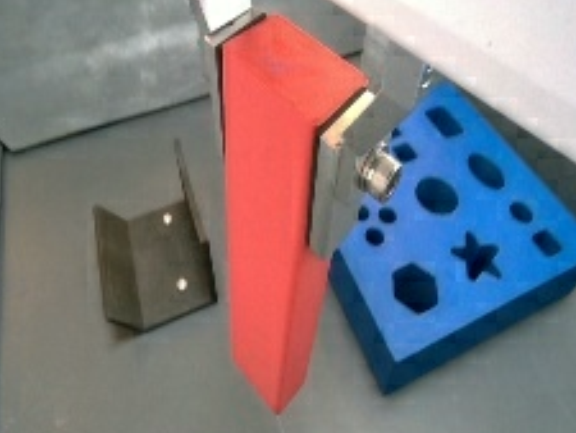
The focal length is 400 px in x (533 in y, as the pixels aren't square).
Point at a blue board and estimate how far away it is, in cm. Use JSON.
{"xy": [469, 242], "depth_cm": 39.2}
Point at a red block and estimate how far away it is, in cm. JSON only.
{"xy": [282, 85], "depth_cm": 11.4}
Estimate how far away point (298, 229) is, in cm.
13.4
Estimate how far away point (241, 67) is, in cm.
11.9
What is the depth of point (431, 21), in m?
0.069
